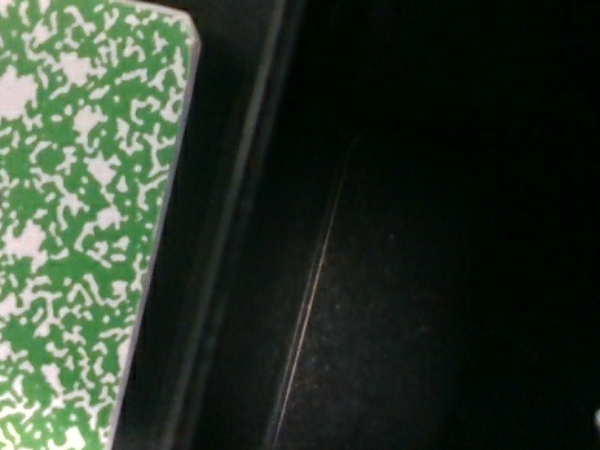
**Estimate the distance between the camera and point 201,71.**
0.187 meters

**What distance is point 303,45 from the camera at?**
0.062 meters

**How far do you reckon point 31,190 is from point 96,29?**
0.039 meters

**0.4 meters: is point 429,226 farther than that from the camera? True or false?**
False

